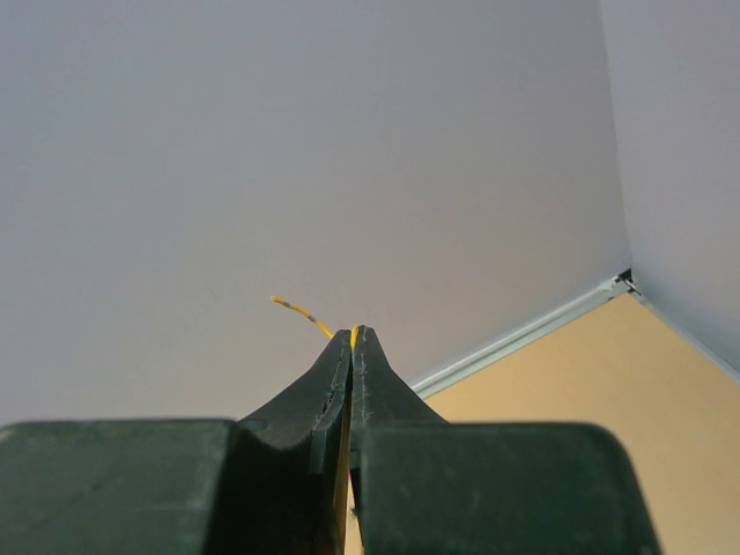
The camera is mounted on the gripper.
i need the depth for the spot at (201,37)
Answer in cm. 40.2 centimetres.
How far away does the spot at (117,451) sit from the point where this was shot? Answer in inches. 1.3 inches.
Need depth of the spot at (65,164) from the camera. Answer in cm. 43.3 centimetres.
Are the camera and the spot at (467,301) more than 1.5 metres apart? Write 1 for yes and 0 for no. 0
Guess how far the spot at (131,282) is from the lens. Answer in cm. 52.3 centimetres.
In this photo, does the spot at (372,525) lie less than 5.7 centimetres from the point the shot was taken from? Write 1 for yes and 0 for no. 1
